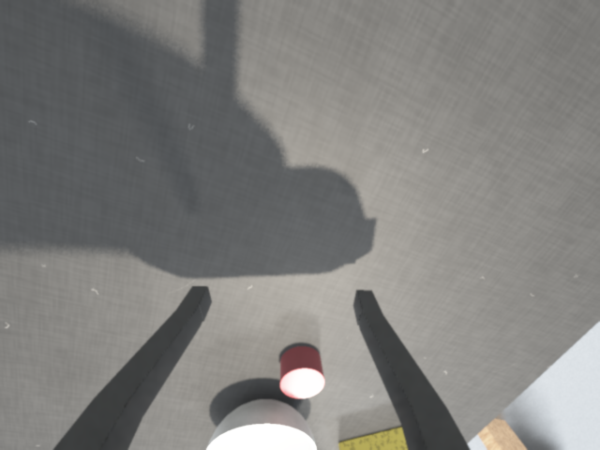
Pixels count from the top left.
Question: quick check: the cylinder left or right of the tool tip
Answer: right

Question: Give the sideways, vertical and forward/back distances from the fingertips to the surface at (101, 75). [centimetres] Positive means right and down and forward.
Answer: -9.5, -12.0, 4.3

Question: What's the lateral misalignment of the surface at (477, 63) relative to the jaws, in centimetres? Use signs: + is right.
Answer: 11.3

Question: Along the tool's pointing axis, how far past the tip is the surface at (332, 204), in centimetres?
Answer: 4.1

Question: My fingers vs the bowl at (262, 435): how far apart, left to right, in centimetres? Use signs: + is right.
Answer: -2.8

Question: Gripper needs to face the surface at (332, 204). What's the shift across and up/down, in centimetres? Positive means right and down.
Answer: 3.3, -4.5

